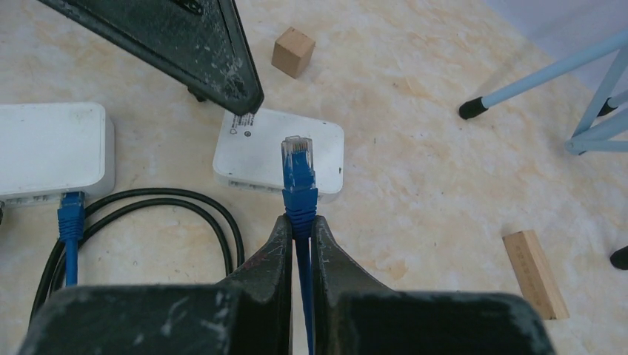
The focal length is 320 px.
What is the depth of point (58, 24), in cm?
28.4
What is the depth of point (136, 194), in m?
0.236
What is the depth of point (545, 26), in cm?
47.7
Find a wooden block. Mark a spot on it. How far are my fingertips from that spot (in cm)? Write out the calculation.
Where the fingertips would meet: pixel (305, 224), depth ≈ 14.9 cm
Wooden block: pixel (530, 265), depth ≈ 27.9 cm
Forward = object depth - fingertip depth = 27.9 - 14.9 = 13.0 cm
Right of the fingertips ≈ 19.4 cm
Down from the fingertips ≈ 5.5 cm
Total distance = √(forward² + right² + down²) = √(13.0² + 19.4² + 5.5²) = 24.0 cm
